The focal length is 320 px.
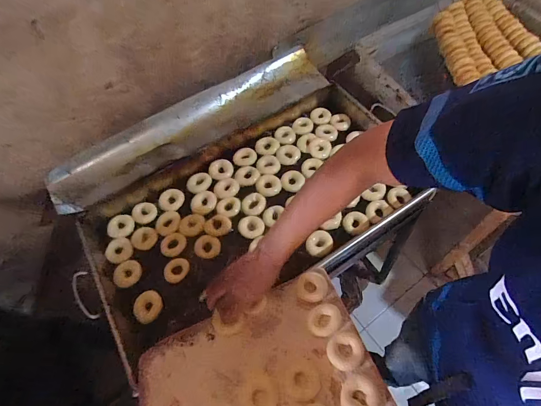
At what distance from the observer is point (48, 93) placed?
0.724 metres

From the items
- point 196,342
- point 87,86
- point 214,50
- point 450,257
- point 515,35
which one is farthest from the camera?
point 450,257

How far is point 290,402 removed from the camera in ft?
1.749

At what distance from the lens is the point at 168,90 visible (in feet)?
2.974

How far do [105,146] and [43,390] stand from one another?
0.580m

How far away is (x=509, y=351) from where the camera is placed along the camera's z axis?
34.0cm

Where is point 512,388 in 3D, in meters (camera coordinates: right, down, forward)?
(0.268, 0.204, 0.337)

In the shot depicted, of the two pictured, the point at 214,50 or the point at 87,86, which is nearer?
the point at 87,86

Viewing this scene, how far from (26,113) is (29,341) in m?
0.503

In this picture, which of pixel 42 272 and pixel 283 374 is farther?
pixel 42 272

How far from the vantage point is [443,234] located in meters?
1.476

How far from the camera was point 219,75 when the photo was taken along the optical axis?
955 millimetres

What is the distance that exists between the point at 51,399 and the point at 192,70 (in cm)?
85.0

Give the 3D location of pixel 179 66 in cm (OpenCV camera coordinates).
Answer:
(-24.3, -37.0, 87.9)

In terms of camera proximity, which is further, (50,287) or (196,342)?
(50,287)

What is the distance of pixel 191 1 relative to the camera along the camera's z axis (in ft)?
2.548

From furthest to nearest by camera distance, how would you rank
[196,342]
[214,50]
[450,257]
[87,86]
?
[450,257], [214,50], [87,86], [196,342]

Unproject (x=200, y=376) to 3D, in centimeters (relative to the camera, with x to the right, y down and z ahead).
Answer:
(-12.6, 32.0, 60.5)

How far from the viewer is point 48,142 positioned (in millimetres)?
796

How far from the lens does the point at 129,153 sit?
0.914 meters

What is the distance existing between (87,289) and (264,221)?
1.438 ft

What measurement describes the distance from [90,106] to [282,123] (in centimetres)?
52.9

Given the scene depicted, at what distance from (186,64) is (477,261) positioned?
130.5 cm
